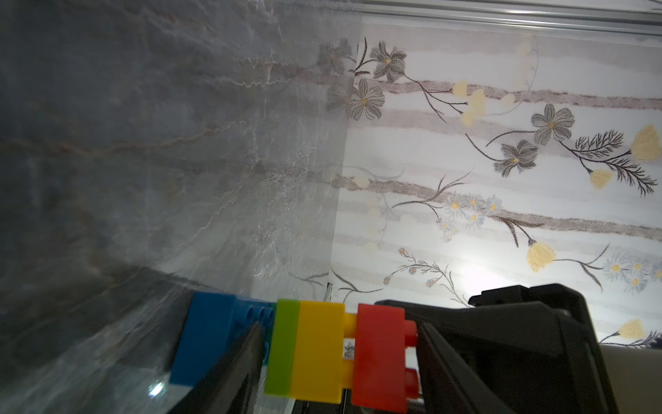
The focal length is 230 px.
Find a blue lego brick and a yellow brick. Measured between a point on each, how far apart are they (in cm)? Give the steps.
Blue lego brick: at (221, 315), depth ≈ 9.6 cm
Yellow brick: at (318, 350), depth ≈ 9.1 cm
Gap in the image plane ≈ 4.2 cm
Depth gap = 9.6 - 9.1 = 0.5 cm
Distance = sqrt(gap in the image plane^2 + depth gap^2) = sqrt(4.2^2 + 0.5^2) = 4.2 cm
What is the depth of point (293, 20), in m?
0.167
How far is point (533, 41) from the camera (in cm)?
57.5
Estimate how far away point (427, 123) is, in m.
0.640
